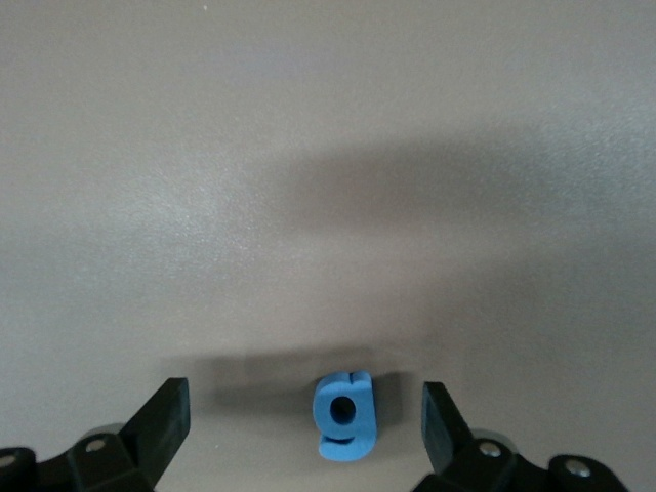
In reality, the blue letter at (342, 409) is 2.3 cm wide.
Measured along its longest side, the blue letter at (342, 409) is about 3.5 cm.
